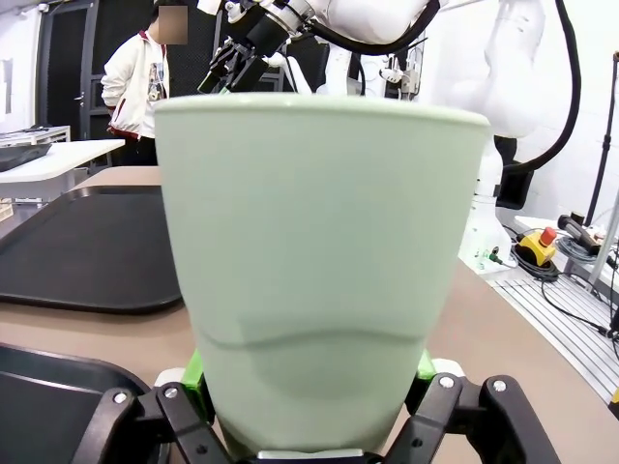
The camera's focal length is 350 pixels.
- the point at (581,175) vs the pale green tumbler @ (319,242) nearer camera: pale green tumbler @ (319,242)
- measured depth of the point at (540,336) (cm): 26.2
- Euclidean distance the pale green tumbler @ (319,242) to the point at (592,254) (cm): 101.3
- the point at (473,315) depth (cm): 29.4
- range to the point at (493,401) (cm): 8.5
